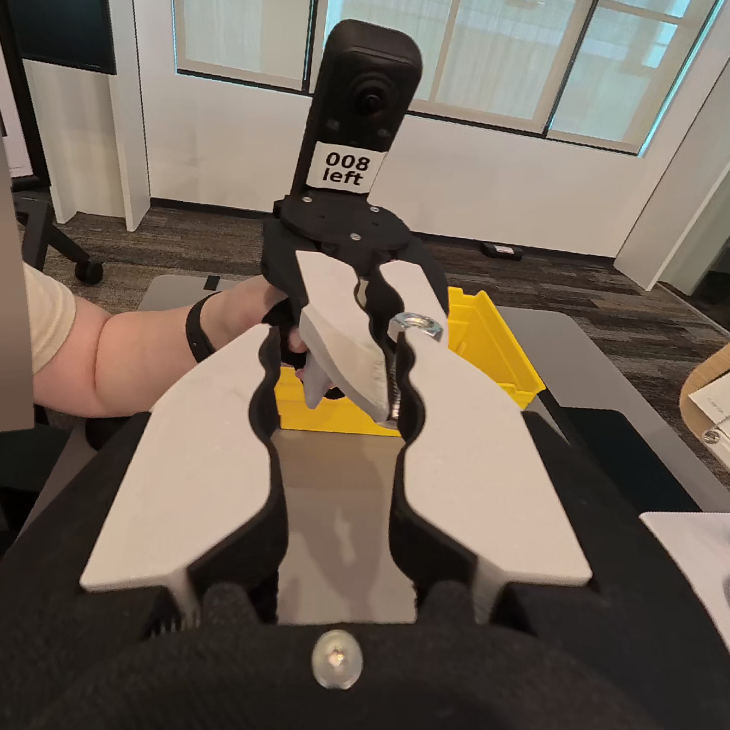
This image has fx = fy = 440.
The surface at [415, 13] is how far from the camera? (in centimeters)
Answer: 235.7
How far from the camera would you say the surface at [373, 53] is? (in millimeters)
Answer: 186
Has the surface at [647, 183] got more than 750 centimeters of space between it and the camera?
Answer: No.
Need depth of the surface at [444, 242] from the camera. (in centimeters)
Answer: 312.6
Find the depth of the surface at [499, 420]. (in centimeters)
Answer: 9.4
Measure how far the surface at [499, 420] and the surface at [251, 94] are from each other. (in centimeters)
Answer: 286.1
